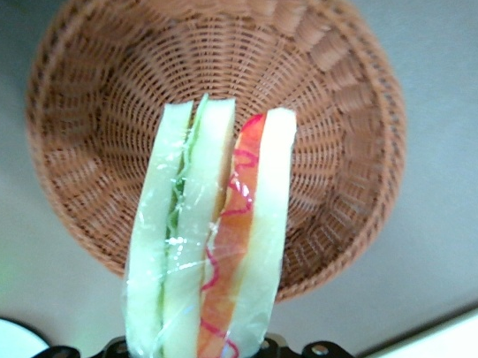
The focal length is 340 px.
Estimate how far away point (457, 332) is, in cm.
41.2
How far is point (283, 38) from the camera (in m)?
0.256
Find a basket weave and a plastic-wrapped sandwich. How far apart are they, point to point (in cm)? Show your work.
Basket weave: pixel (124, 53), depth ~ 26.7 cm
Plastic-wrapped sandwich: pixel (206, 247), depth ~ 11.0 cm
Difference across the image ~ 15.7 cm
Depth difference = 26.7 - 11.0 = 15.7 cm
Straight-line distance = sqrt(difference across the image**2 + depth difference**2) = sqrt(15.7**2 + 15.7**2) = 22.2 cm
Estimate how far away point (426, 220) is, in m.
0.343
